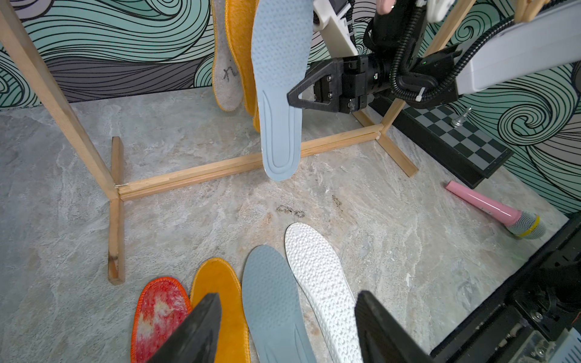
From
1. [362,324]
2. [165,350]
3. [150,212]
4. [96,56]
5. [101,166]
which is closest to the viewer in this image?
[165,350]

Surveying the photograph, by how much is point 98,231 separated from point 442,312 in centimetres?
56.4

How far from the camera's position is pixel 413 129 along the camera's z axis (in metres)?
0.572

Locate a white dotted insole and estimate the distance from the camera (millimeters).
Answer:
(317, 277), 329 millimeters

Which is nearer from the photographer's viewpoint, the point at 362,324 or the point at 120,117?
the point at 362,324

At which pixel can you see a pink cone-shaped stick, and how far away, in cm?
(484,201), 44.9 cm

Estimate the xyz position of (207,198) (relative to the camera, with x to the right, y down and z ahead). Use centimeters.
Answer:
(-14.8, 2.4, 38.1)

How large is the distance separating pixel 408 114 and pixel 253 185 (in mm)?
485

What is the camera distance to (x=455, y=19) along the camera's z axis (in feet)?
1.188

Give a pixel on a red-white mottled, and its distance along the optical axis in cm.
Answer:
(156, 314), 26.8 cm

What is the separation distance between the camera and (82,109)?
46.0cm

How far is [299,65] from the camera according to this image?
0.897 feet

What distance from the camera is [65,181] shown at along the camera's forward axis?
0.359 metres

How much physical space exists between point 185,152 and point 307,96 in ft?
0.944

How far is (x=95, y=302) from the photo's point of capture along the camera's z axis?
27.0 cm

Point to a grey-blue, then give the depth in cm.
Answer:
(271, 299), 30.1 cm

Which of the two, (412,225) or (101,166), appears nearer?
(101,166)

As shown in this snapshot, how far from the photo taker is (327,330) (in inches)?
11.44

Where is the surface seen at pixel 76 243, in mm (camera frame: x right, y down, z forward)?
(-318, 82, 306)

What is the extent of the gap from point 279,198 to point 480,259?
0.406 meters

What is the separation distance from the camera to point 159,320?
265 mm
